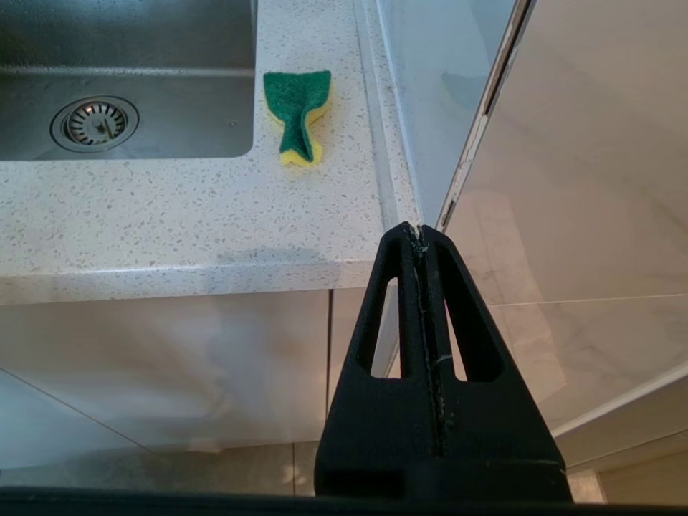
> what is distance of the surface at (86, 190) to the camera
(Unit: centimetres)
About 34 cm.
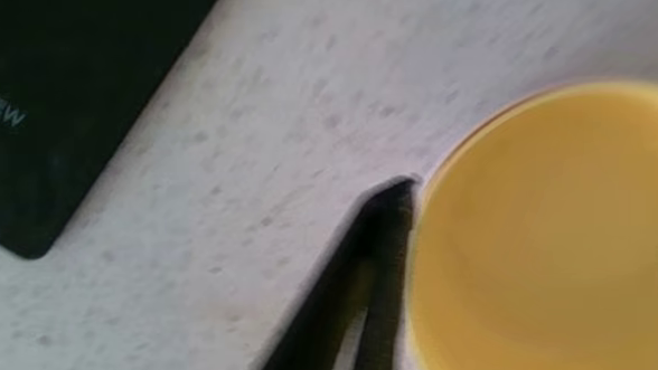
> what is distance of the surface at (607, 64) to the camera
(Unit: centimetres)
About 24 cm.
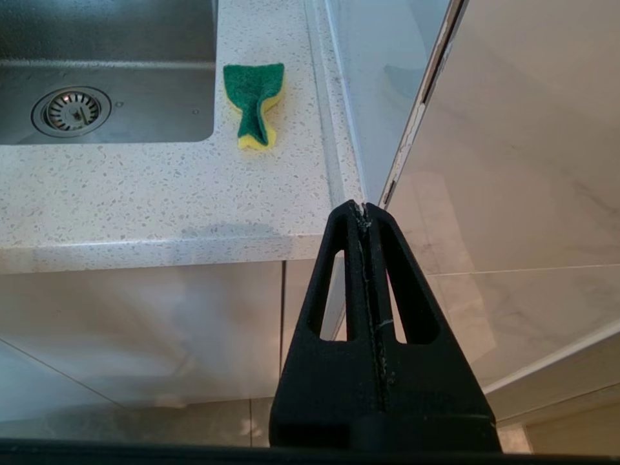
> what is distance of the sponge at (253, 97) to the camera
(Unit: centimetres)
About 37 cm.
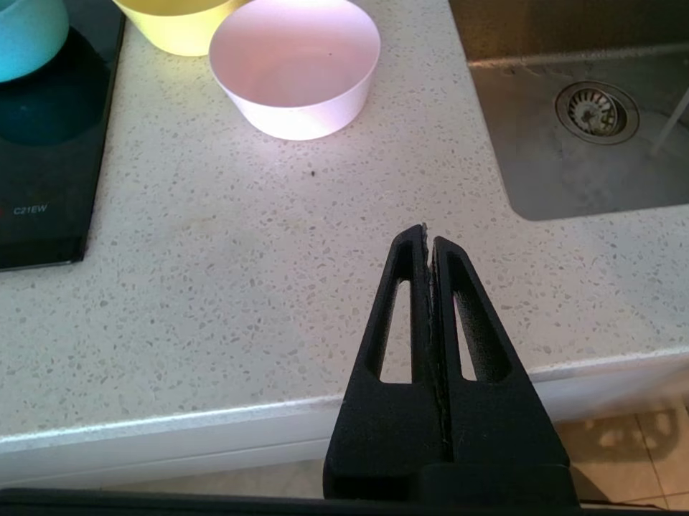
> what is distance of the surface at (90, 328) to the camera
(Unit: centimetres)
About 30 cm.
